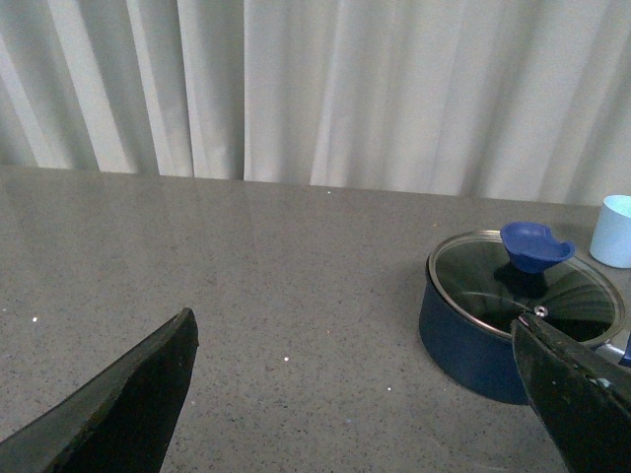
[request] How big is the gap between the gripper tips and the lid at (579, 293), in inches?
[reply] 14.5 inches
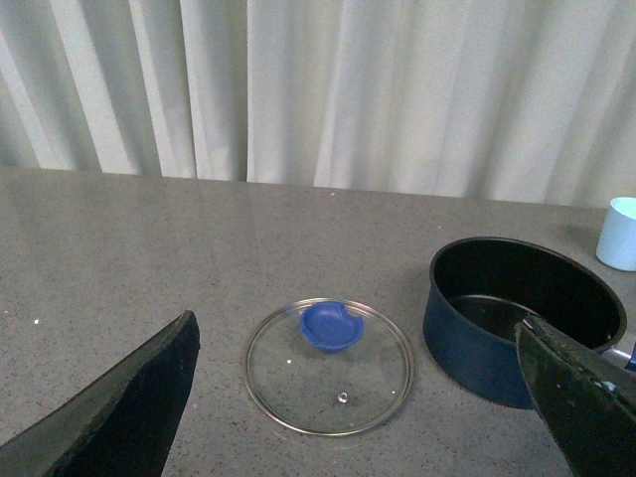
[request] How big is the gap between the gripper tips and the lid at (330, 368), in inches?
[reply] 12.1 inches
